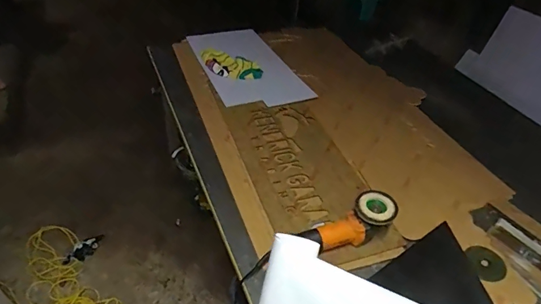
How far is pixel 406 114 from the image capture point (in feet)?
4.769

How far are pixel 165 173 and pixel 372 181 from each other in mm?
1269

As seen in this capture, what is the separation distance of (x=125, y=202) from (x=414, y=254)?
5.121ft

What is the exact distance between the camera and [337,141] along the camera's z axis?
131.3cm

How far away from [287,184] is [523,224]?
626 millimetres

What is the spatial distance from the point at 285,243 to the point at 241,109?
110.7cm

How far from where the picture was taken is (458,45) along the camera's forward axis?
2.633 m

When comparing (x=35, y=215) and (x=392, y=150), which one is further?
(x=35, y=215)

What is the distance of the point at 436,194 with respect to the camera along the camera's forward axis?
1.162 m

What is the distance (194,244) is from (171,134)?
54.0 cm

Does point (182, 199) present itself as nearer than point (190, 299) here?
No

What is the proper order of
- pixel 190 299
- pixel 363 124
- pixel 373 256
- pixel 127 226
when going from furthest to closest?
pixel 127 226 → pixel 190 299 → pixel 363 124 → pixel 373 256

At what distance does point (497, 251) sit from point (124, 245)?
154.5 cm

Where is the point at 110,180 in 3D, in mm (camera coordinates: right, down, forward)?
(-849, 152, 2199)

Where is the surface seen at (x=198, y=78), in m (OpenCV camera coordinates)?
(-0.283, -0.288, 1.625)

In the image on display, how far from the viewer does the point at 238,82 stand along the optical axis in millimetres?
1567

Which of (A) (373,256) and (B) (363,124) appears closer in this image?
(A) (373,256)

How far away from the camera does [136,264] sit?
6.112 ft

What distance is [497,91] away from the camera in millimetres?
2329

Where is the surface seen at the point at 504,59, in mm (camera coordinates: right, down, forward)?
(1291, -507, 2284)

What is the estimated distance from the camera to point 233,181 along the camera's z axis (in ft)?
3.967

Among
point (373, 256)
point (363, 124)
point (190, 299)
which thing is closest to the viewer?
point (373, 256)

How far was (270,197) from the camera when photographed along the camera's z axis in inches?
44.76
